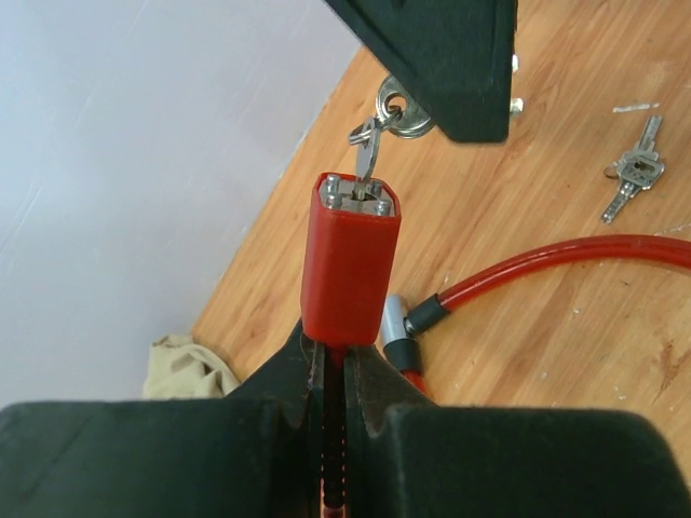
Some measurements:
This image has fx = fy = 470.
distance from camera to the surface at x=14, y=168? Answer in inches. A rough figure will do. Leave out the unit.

19

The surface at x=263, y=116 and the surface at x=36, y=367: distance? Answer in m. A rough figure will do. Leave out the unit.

0.42

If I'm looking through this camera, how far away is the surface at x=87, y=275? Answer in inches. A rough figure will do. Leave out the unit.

22

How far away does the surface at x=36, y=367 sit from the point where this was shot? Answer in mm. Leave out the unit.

559

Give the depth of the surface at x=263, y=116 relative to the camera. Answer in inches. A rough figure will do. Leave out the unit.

23

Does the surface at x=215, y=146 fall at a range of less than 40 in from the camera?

yep

